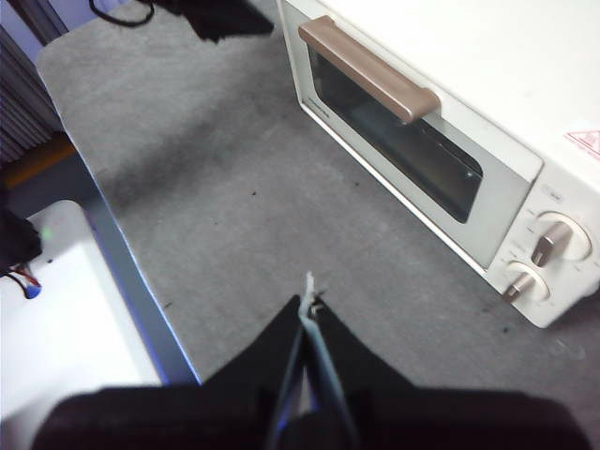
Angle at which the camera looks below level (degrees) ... 59 deg
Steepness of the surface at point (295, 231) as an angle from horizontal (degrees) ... 0 deg
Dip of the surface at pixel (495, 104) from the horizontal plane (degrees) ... 4 deg
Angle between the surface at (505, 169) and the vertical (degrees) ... 2 deg
